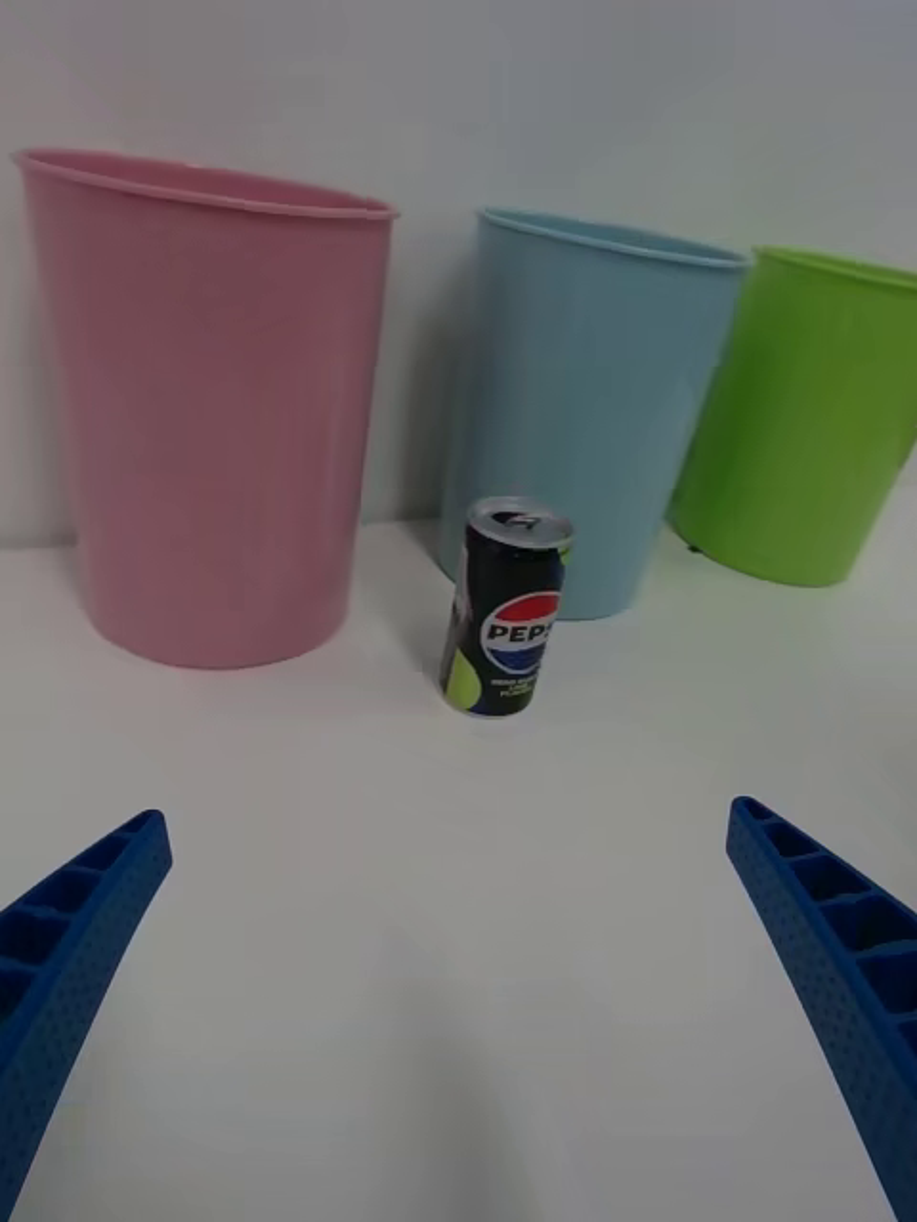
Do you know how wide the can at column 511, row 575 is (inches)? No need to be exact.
2 inches

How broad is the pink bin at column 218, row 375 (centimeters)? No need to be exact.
14 centimeters

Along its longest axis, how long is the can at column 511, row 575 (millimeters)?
113 millimeters

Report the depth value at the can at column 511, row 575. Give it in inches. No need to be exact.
14 inches

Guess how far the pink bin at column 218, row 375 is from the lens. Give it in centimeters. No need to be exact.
31 centimeters

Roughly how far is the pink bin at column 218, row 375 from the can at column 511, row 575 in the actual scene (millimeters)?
153 millimeters

